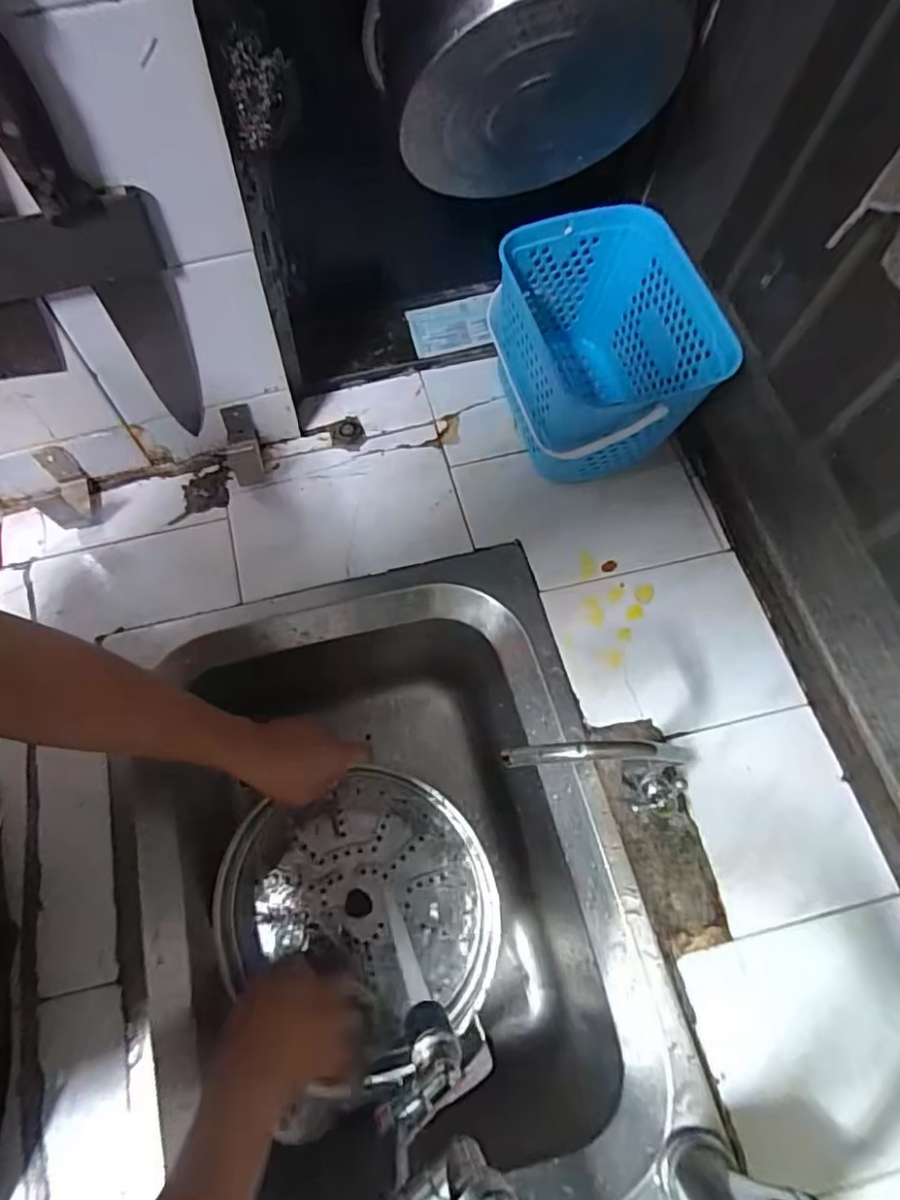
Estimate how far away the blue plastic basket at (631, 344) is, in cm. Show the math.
Edge pixels: (548, 218), (635, 466)
Physical span ≈ 24.1 cm
Span in pixels = sqrt((635 - 548)^2 + (466 - 218)^2) = 263 px
Focal length ≈ 640 px
Distance = focal length * physical span / span in pixels = 640 * 24.1 / 263 = 58.6 cm
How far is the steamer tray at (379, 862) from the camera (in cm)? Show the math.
Edge pixels: (377, 767), (377, 1058)
Physical span ≈ 25.6 cm
Span in pixels = 1058 - 767 = 291 px
Distance = focal length * physical span / span in pixels = 640 * 25.6 / 291 = 56.3 cm
